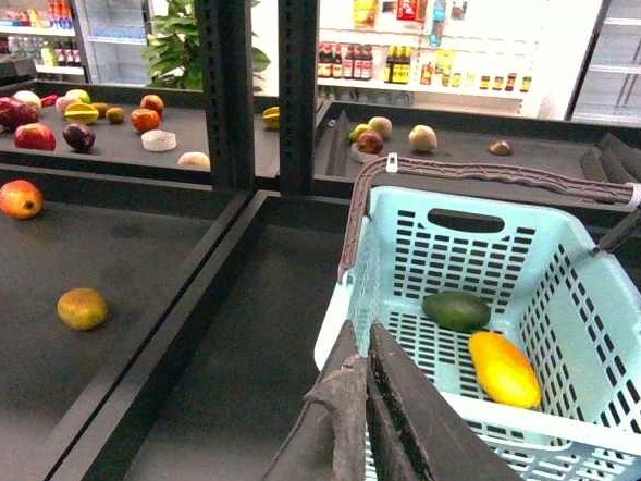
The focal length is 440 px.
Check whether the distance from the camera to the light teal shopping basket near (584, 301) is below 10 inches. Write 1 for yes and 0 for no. 0
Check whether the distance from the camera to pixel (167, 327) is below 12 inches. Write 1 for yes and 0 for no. 0
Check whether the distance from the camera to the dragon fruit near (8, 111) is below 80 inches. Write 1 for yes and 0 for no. 1
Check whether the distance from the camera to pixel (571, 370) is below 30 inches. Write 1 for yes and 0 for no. 1
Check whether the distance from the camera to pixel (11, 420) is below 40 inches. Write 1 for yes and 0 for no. 1
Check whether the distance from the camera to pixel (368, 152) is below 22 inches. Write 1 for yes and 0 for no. 0
